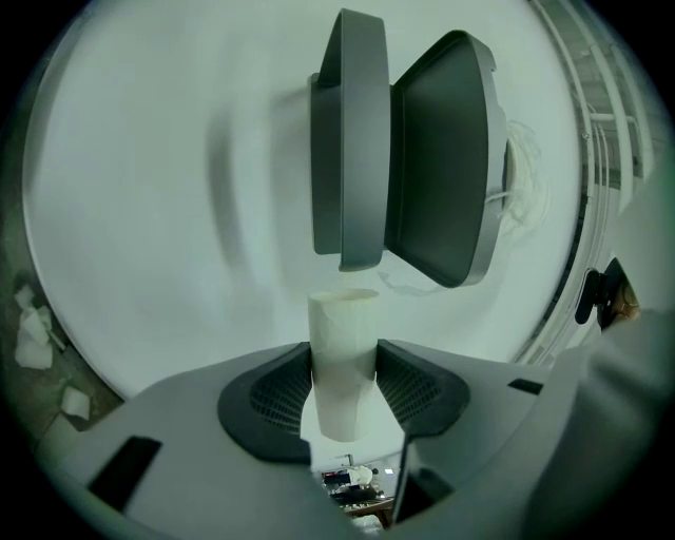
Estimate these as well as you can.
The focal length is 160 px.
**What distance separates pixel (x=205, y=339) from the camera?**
15.5 centimetres from the camera.

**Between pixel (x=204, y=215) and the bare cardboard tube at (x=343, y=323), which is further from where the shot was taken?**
Pixel (x=204, y=215) is the farther one.

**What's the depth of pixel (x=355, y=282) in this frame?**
About 16.8 centimetres from the camera.

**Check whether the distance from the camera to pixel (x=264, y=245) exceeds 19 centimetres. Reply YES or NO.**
NO

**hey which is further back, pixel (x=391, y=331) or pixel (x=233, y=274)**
Pixel (x=391, y=331) is the farther one.

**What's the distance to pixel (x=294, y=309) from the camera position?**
The camera is 16.4 centimetres from pixel (x=294, y=309).

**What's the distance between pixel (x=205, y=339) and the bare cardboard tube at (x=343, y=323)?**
Just about 19.5 centimetres.

